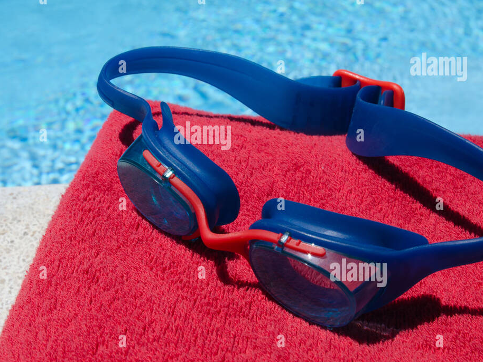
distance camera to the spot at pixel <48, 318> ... 31.6 cm
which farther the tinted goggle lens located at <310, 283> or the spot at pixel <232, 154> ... the spot at pixel <232, 154>
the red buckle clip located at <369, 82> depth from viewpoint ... 41.4 cm
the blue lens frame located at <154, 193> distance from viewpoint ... 34.4 cm
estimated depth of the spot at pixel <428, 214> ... 36.6 cm
